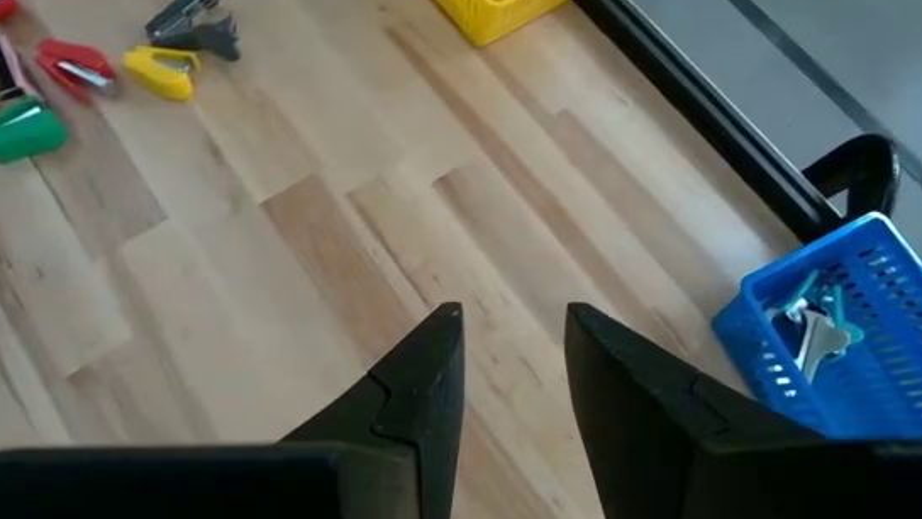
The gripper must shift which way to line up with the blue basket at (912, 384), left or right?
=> right
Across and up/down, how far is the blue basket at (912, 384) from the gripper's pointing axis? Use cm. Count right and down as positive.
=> 25.4, 14.4
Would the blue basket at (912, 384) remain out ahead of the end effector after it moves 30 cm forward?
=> no
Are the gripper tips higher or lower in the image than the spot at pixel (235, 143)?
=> lower
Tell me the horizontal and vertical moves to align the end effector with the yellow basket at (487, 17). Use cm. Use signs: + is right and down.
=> 0.0, -6.0
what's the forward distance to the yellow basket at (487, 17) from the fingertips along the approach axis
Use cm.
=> 27.2
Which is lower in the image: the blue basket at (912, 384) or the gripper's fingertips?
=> the blue basket at (912, 384)
